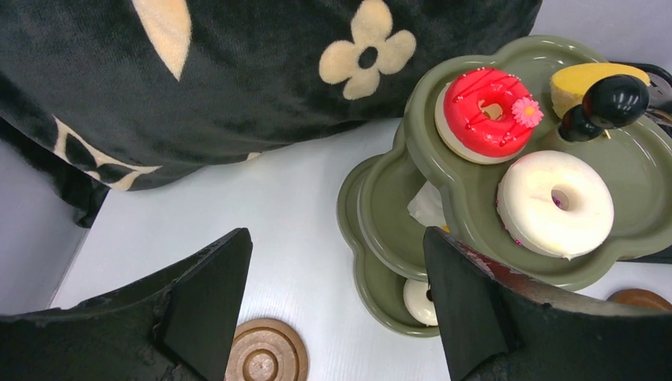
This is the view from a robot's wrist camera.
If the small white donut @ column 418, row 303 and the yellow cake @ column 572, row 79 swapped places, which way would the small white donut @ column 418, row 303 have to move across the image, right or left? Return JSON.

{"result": "right"}

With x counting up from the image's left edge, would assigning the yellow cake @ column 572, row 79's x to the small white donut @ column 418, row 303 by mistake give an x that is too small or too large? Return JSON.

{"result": "too large"}

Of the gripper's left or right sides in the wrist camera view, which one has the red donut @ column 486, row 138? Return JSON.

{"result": "right"}

